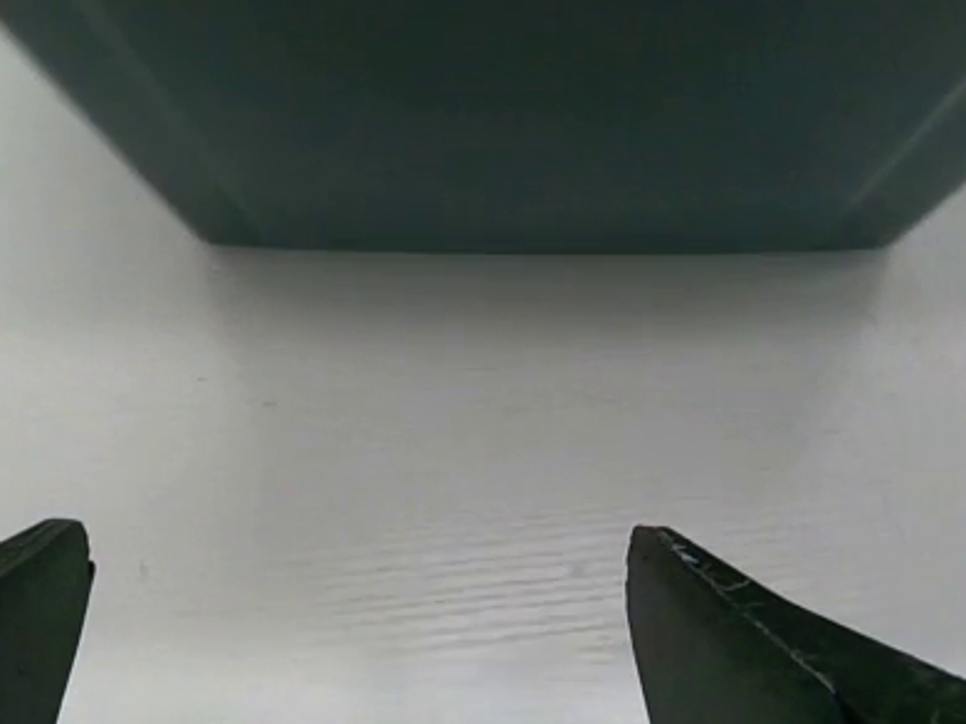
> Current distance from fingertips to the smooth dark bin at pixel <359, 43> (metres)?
0.128m
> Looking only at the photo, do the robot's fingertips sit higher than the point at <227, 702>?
yes
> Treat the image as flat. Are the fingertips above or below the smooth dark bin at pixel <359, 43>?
below
